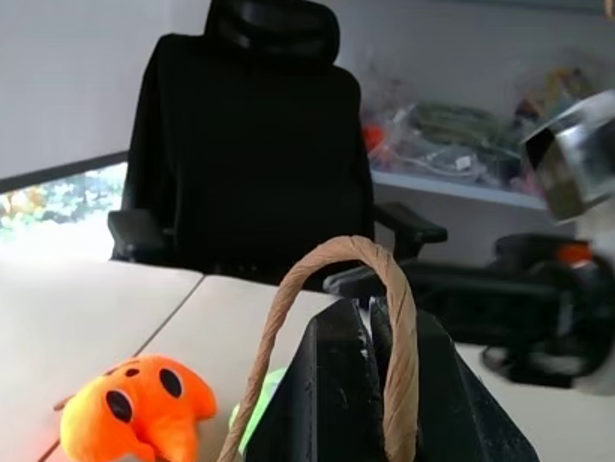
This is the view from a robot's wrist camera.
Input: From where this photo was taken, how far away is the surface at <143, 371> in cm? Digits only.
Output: 35.7
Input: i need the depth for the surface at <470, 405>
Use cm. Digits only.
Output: 6.6
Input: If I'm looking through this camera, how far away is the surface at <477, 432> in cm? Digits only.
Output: 6.2
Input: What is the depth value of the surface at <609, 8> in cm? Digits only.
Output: 125.0
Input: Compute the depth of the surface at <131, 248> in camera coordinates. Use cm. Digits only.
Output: 95.2
